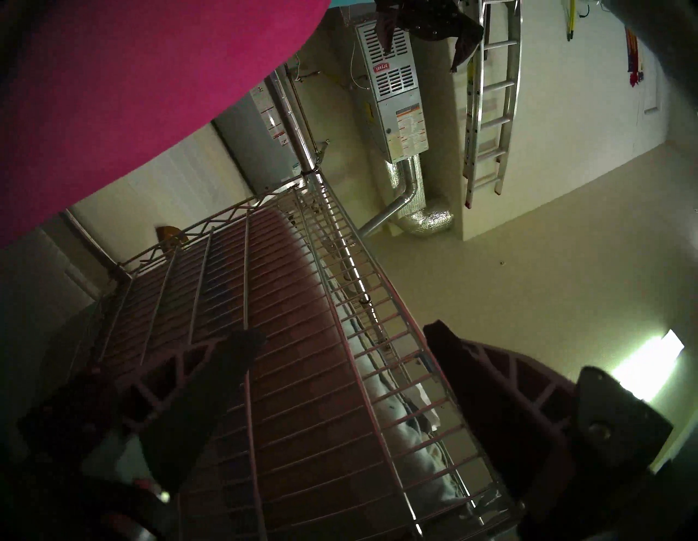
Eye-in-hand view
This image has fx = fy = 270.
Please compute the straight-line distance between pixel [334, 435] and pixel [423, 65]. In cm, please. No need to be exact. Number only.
266

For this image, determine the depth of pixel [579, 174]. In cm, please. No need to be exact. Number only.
266

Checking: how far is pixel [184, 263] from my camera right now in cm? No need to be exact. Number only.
43

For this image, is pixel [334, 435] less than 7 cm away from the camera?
nope

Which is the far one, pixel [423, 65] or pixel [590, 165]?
pixel [590, 165]

